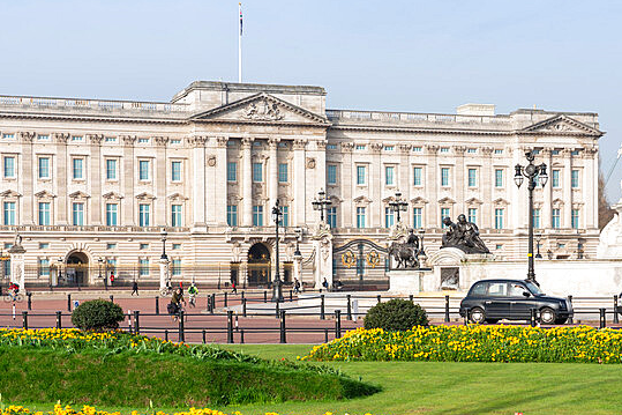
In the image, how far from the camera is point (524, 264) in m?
46.1

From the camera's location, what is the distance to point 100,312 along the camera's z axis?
23.4 m

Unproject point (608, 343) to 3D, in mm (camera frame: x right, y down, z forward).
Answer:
(5449, 2489, 19962)

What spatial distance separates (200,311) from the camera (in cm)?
4890

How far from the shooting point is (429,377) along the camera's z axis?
1760 centimetres

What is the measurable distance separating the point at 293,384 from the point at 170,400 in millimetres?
1669

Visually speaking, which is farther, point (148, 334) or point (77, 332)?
point (148, 334)

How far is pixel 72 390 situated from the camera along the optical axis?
1492cm

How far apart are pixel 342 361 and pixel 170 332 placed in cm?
1213

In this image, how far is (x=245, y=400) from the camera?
14755 millimetres

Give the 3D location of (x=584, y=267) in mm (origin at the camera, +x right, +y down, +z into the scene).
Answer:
(10563, 2314, 42306)

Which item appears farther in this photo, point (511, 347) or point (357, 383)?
point (511, 347)

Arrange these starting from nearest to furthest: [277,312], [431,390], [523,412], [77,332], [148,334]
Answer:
[523,412] < [431,390] < [77,332] < [148,334] < [277,312]

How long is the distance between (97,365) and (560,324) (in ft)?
62.4

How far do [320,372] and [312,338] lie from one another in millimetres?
14209

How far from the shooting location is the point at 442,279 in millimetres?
48895

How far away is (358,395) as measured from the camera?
15567 millimetres

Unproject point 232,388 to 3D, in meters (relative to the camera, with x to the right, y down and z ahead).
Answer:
(-1.06, 2.44, 14.86)

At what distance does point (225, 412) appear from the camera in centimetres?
1377

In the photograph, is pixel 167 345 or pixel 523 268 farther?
pixel 523 268

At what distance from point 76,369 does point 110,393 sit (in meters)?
0.64

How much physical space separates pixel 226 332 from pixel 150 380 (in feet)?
45.7

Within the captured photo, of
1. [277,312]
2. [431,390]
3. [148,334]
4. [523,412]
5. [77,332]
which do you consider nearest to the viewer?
[523,412]
